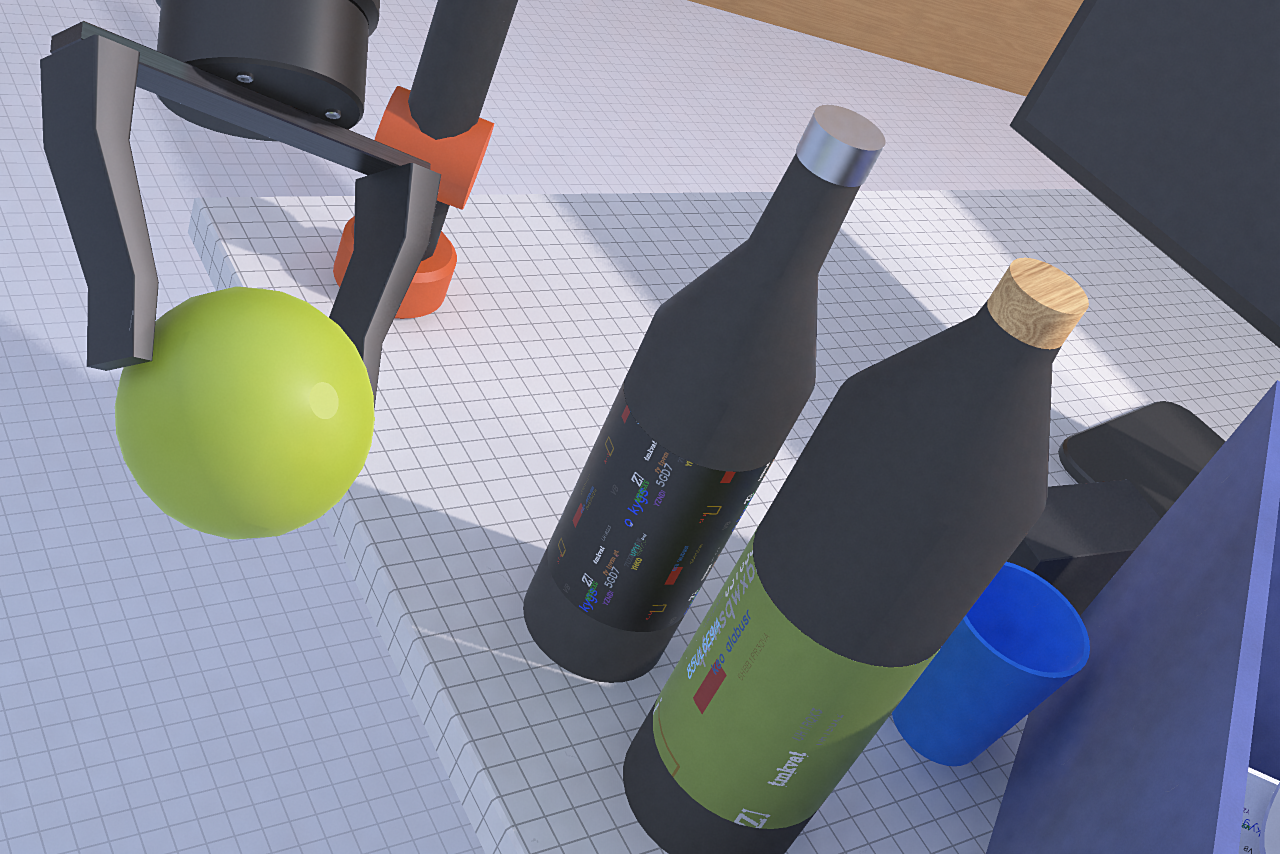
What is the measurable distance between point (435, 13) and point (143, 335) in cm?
41.4

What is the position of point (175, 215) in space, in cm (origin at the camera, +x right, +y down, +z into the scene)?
(-59.5, -27.1, 188.3)

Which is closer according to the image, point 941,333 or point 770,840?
point 941,333

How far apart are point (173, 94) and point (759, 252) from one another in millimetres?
241

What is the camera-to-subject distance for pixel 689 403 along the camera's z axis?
24.00 inches

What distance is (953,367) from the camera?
514 mm

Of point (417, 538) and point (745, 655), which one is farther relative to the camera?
point (417, 538)

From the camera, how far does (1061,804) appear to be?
0.651m

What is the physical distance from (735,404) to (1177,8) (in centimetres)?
54.0

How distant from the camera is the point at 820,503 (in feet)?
1.786

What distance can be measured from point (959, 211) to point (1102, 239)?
5.98 inches

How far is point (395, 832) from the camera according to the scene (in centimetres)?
134.7

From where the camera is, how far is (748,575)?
1.931 feet

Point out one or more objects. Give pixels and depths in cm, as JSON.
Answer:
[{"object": "bottle", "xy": [856, 575], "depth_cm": 54.1}]

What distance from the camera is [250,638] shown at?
144.7 cm

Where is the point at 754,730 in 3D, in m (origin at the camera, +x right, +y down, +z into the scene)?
(0.047, 0.124, 0.601)

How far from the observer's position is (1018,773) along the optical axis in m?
0.757

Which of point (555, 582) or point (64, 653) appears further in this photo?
point (64, 653)
